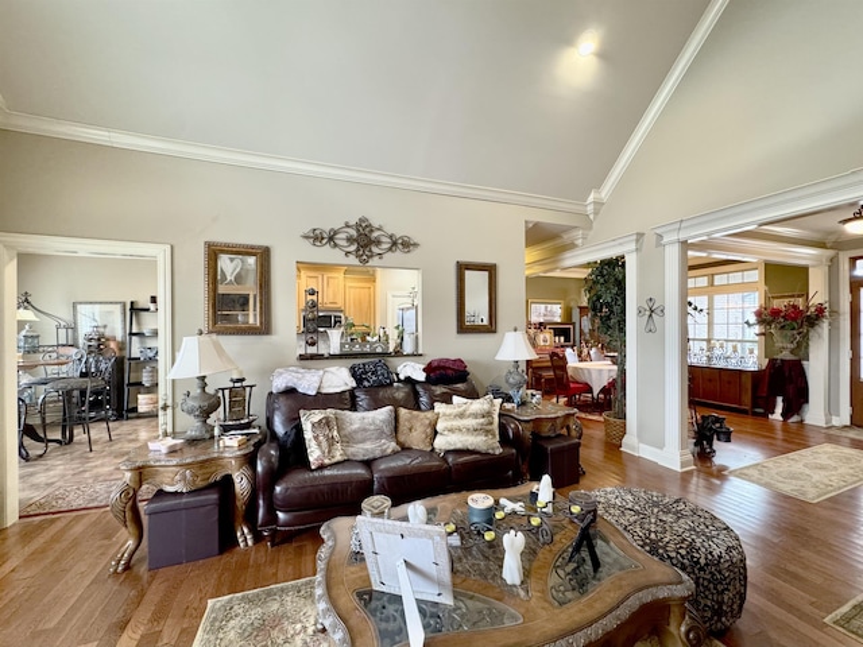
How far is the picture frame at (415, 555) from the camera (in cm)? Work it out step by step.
Edges: (364, 558), (450, 558)
True span ≈ 28.0 cm
Span in pixels = 450 - 364 = 86 px
Focal length ≈ 370 px
Distance from the camera = focal length × true span / span in pixels = 370 × 28.0 / 86 = 120.5 cm
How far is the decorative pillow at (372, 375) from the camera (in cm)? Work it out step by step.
Edges: (352, 377), (391, 371)
True span ≈ 38.1 cm
Span in pixels = √((391 - 352)² + (377 - 371)²) = 39 px
Distance from the camera = focal length × true span / span in pixels = 370 × 38.1 / 39 = 361.5 cm
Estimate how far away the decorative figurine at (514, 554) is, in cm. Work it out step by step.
Edges: (513, 529), (513, 585)
True span ≈ 21.4 cm
Span in pixels = 585 - 529 = 56 px
Distance from the camera = focal length × true span / span in pixels = 370 × 21.4 / 56 = 141.4 cm
